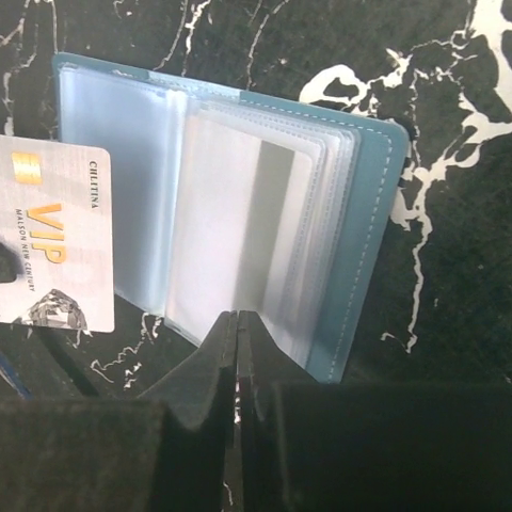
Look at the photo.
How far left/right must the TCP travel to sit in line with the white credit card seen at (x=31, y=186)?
left: 7.0 cm
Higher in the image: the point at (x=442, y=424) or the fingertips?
the fingertips
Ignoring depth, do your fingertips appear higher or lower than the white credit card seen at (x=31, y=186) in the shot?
lower
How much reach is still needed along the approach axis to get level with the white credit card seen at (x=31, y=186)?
3.9 cm
